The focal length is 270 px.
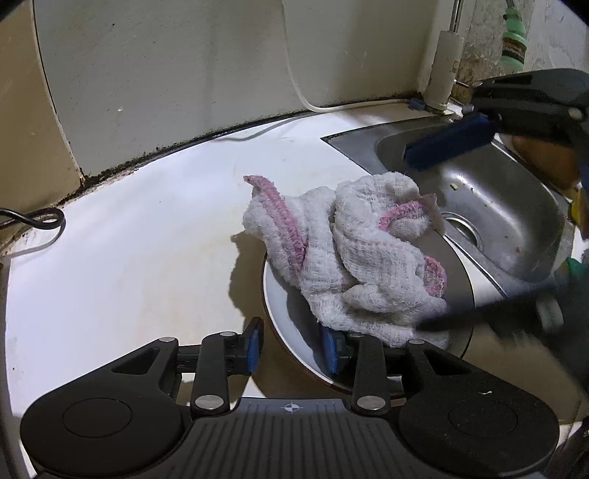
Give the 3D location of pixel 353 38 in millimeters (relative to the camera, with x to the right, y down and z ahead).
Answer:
(97, -337, 320)

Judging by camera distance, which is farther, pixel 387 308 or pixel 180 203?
pixel 180 203

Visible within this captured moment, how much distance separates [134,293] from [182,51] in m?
0.26

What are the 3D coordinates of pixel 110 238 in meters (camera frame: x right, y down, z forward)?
(-0.172, -0.017, 0.222)

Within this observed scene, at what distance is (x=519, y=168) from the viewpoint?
16.02 inches

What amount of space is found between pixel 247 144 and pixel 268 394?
0.28 m

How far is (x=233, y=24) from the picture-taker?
0.750ft

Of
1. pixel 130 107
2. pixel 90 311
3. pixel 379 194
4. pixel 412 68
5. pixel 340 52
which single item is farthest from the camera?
pixel 412 68

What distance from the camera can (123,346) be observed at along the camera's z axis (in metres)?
0.16

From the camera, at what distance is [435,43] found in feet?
1.24

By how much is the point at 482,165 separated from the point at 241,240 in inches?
22.23

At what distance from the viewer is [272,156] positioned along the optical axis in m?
0.31

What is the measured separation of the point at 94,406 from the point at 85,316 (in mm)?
172

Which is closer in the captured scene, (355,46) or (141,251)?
(141,251)

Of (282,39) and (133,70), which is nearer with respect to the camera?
(133,70)

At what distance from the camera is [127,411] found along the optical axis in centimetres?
4.9

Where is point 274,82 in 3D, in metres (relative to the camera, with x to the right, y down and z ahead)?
(-0.023, -0.238, 0.323)

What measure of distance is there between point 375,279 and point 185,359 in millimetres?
84

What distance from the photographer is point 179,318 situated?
181mm

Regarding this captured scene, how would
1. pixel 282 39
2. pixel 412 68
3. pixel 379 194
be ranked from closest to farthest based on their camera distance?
pixel 379 194
pixel 282 39
pixel 412 68

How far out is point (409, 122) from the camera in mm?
423

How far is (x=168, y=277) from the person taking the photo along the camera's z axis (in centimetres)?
20.1

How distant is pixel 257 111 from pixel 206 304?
0.28 meters
